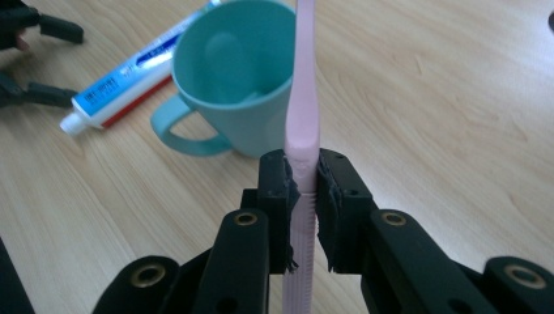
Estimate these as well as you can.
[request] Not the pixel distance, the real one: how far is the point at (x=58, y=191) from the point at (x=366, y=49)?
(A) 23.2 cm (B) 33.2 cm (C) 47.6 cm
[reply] (B)
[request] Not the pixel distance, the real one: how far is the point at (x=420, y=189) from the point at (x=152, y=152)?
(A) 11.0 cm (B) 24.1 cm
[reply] (B)
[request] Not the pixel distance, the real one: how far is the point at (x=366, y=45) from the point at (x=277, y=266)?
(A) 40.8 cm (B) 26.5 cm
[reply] (B)
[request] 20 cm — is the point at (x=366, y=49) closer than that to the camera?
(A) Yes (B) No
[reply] (B)
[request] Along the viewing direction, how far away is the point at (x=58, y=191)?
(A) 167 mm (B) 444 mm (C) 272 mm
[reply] (C)
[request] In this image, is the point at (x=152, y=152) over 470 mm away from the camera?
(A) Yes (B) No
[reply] (B)
